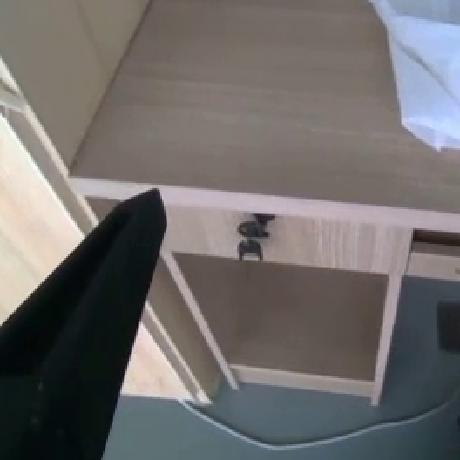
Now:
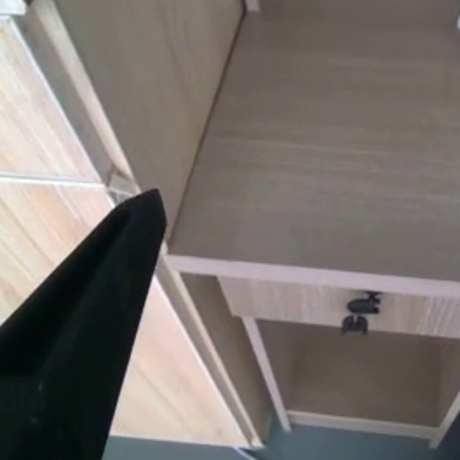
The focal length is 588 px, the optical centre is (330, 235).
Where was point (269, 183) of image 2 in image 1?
[170, 117]
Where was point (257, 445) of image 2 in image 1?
[203, 399]
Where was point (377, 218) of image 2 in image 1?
[266, 147]
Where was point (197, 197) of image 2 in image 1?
[103, 129]
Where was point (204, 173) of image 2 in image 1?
[112, 108]
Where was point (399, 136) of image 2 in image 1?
[297, 77]
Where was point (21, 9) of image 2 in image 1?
out of view
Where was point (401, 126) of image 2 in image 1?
[300, 68]
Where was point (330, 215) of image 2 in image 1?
[223, 144]
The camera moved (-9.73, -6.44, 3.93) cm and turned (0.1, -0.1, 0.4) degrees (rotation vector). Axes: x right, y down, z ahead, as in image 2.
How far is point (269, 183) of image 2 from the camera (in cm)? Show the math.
Match in image 1: (170, 117)
Lens distortion: small
Corrected for the turn = (170, 117) rotated by (-0.1, 0.1, -0.4) degrees = (170, 119)
Shift in x = 170 - 269 = -99 px
Pixels from centre = 170 - 330 = -160 px
Depth = (focal length * move right - pixels from centre * move ahead) / shift = (588 * (-9.73) - (-160) * 3.93) / (-99) = (-5721.24 - (-628.8)) / (-99) = -5092.44 / (-99) = 51.4 cm
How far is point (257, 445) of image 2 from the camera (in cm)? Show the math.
Match in image 1: (203, 399)
Lens distortion: small
Corrected for the turn = (203, 399) rotated by (-0.1, 0.1, -0.4) degrees = (205, 401)
Shift in x = 205 - 257 = -52 px
Pixels from centre = 205 - 330 = -125 px
Depth = (focal length * move right - pixels from centre * move ahead) / shift = (588 * (-9.73) - (-125) * 3.93) / (-52) = (-5721.24 - (-491.25)) / (-52) = -5229.99 / (-52) = 100.6 cm
